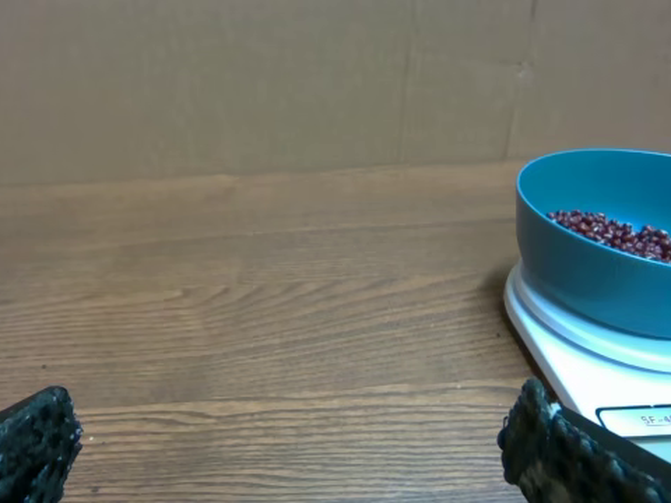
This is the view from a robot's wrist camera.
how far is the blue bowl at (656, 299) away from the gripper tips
0.241 m

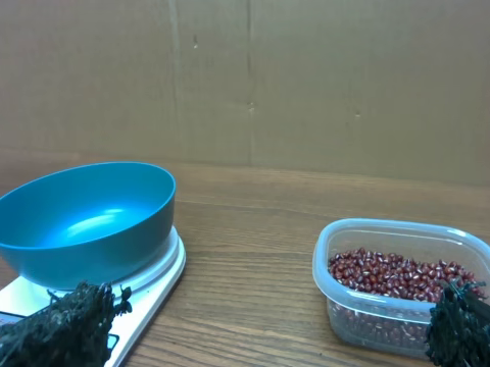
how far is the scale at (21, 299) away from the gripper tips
0.328 m

